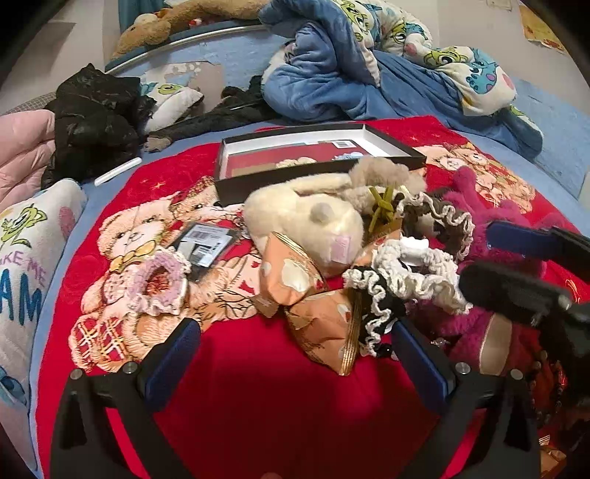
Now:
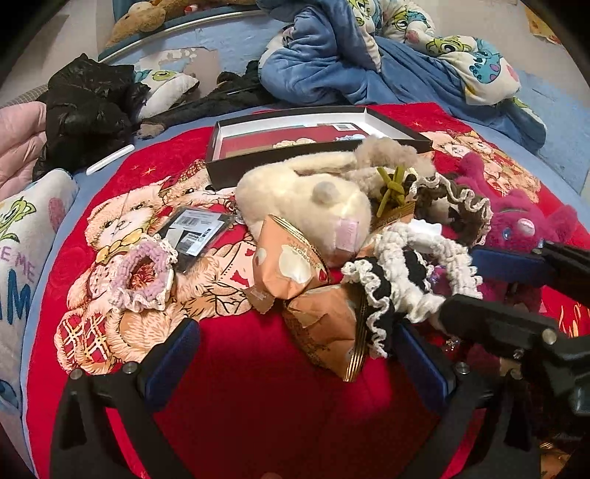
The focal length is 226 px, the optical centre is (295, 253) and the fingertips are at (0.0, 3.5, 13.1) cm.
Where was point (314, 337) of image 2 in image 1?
[309, 337]
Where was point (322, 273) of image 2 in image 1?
[319, 282]
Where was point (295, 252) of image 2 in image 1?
[296, 265]
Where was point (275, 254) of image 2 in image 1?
[278, 266]
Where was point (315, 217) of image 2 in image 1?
[313, 234]
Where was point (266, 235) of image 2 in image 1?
[270, 250]
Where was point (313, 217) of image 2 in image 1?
[312, 234]
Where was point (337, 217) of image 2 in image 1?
[332, 234]
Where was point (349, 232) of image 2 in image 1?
[342, 247]
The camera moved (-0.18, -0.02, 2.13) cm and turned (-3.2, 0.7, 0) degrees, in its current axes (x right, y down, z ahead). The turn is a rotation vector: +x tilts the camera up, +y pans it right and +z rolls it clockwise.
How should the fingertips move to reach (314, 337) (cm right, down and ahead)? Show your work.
Match in image 1: (309, 337)
Lens distortion: small
With the camera's turn undone = (309, 337) rotated by (3.2, -0.7, 0) degrees = (306, 323)
Parallax in y = 323 - 337 = -14 px
Pixels from centre = 323 - 253 = 70 px
Depth = (focal length * move down - pixels from centre * move ahead) / parallax = (226 * (-0.02) - 70 * 2.13) / (-14) = (-4.52 - 149.1) / (-14) = -153.62 / (-14) = 11.0 cm
Right of the camera ~ 1.0 cm
Down from the camera ~ 4.3 cm
From the fingertips = (right, down, depth) - fingertips = (1.0, 4.3, 11.0) - (0.0, 3.5, 13.1) = (1.0, 0.8, -2.1) cm
Between the fingers? yes
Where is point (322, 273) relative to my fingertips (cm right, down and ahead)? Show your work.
Match in image 1: (319, 282)
Lens distortion: small
With the camera's turn undone = (319, 282) rotated by (3.2, -0.7, 0) degrees = (316, 269)
Parallax in x = 316 - 322 = -6 px, too small to triangulate
Estimated depth ~ 13.7 cm
Right of the camera = (x - centre x) * depth / focal length = (322 - 295) * 13.7 / 226 = 1.6 cm
Down from the camera = (y - centre y) * depth / focal length = (273 - 253) * 13.7 / 226 = 1.2 cm
From the fingertips = (right, down, depth) - fingertips = (1.6, 1.2, 13.7) - (0.0, 3.5, 13.1) = (1.6, -2.3, 0.6) cm
Between the fingers? no
